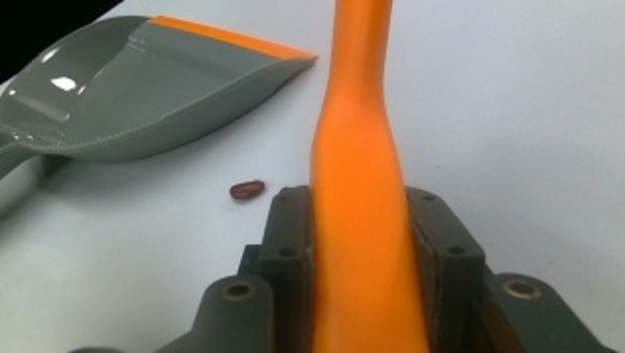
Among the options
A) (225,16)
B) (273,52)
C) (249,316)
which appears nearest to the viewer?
(249,316)

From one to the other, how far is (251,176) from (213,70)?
102 mm

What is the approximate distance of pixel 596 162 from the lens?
15.9 cm

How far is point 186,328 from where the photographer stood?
162mm

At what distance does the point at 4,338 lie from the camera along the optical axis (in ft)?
0.603

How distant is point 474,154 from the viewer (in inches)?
7.01

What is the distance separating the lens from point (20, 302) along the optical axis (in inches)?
7.69

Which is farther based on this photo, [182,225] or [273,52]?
[273,52]

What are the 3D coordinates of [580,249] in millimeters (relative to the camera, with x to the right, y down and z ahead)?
(89, 24, 139)

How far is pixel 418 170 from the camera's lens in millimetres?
181

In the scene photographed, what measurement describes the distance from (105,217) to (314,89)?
0.129 meters

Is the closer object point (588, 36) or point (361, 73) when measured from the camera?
point (361, 73)

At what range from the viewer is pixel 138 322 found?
6.68 inches

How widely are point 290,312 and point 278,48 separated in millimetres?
225

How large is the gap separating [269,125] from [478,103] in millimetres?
104

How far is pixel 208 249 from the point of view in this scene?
0.606 ft

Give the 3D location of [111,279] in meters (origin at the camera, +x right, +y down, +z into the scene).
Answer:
(-0.090, 0.046, 0.189)

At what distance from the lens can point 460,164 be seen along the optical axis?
0.580 ft

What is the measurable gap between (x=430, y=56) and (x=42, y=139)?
0.218m

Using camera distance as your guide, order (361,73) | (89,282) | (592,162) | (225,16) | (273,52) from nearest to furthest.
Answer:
(361,73)
(592,162)
(89,282)
(273,52)
(225,16)

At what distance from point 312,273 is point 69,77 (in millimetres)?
299

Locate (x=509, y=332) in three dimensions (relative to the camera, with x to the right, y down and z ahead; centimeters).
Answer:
(2.7, 2.2, 5.8)

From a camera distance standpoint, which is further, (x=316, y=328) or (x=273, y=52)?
(x=273, y=52)
